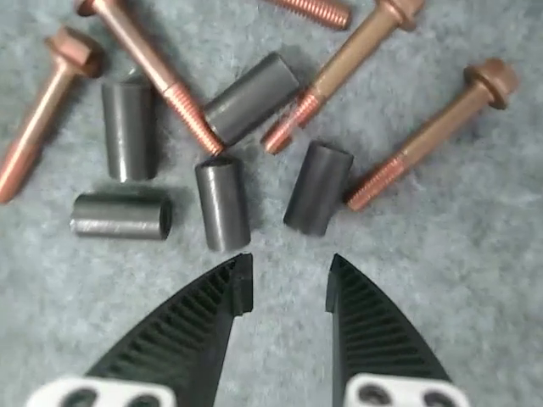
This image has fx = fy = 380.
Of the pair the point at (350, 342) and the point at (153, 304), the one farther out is the point at (153, 304).
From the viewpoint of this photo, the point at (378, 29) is fourteen centimetres away.
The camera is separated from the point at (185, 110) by fourteen centimetres.
